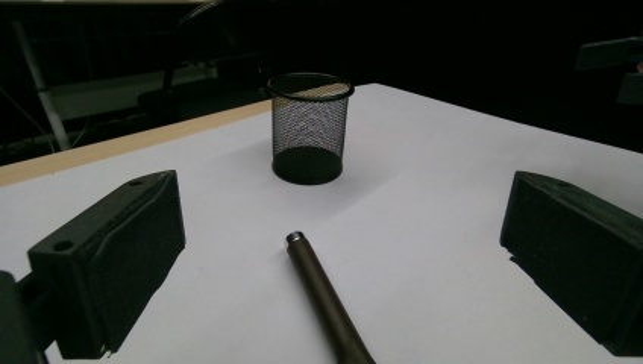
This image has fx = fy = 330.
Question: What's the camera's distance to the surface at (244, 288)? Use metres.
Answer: 0.238 m

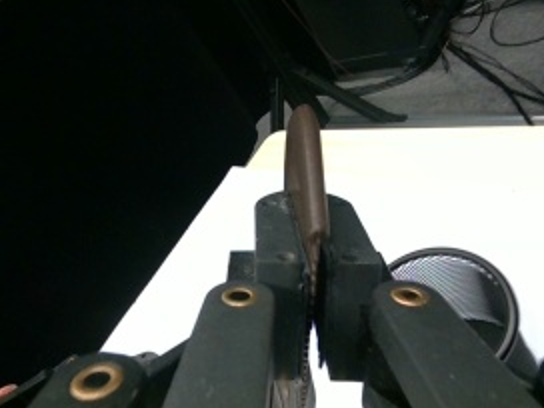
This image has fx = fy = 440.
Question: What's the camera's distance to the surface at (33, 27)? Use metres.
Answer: 1.078 m

